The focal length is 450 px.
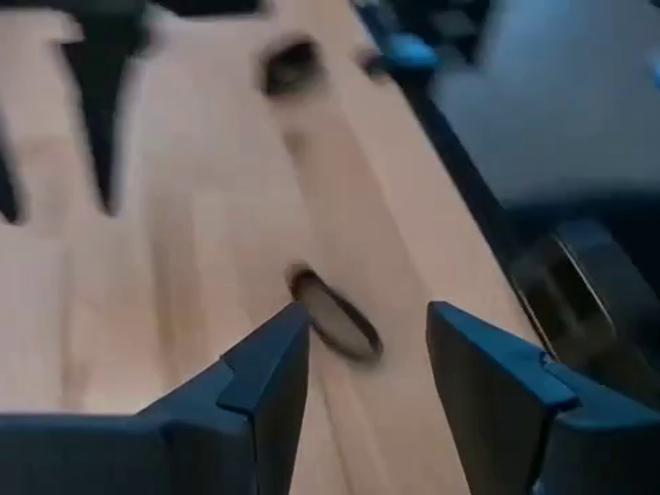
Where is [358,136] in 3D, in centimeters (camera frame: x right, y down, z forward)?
(1.8, -7.3, 29.3)

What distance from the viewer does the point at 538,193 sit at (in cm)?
28.6

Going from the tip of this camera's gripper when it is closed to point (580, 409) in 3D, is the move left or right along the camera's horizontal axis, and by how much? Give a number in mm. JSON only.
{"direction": "right", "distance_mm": 23}

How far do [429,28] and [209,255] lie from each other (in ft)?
0.85

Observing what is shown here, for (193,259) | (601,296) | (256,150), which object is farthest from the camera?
(256,150)

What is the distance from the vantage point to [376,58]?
33.4 cm

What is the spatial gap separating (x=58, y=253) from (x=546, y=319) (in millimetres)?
260

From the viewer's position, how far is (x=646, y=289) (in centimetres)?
17.9

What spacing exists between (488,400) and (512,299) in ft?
0.57

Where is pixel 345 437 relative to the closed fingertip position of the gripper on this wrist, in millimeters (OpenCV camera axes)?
(-3, 65, 89)

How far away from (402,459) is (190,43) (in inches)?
12.80

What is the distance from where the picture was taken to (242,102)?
12.21 inches

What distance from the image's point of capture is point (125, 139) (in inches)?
11.49

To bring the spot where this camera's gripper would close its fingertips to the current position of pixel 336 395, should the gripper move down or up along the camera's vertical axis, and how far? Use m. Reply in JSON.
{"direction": "down", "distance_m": 0.049}

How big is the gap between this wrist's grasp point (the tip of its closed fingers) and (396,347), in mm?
117

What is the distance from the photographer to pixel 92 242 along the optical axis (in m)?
0.25

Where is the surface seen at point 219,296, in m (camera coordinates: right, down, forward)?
(-0.058, 0.026, 0.234)

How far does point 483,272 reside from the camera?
241 millimetres

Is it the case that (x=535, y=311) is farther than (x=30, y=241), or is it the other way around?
(x=30, y=241)

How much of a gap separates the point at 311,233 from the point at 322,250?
0.01m

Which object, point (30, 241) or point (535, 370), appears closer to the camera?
point (535, 370)

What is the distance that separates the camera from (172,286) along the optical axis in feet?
0.78

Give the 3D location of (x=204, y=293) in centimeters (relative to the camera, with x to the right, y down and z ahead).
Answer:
(-6.6, 2.4, 23.5)

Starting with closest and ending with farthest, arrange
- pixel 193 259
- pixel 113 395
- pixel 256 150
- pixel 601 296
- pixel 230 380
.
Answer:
pixel 230 380, pixel 601 296, pixel 113 395, pixel 193 259, pixel 256 150

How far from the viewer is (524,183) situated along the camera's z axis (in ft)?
0.94

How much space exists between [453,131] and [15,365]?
0.935ft
